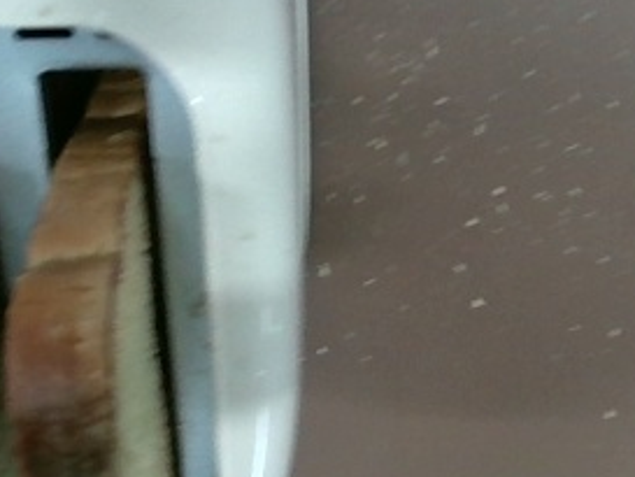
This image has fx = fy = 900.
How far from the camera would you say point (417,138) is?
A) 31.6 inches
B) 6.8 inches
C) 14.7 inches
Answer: C)
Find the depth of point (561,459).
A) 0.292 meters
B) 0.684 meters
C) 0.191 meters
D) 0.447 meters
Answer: D)
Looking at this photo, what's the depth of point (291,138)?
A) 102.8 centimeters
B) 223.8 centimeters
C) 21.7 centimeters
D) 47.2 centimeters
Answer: C)
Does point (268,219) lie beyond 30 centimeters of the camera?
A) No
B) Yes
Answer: A)
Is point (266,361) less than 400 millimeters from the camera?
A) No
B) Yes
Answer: B)
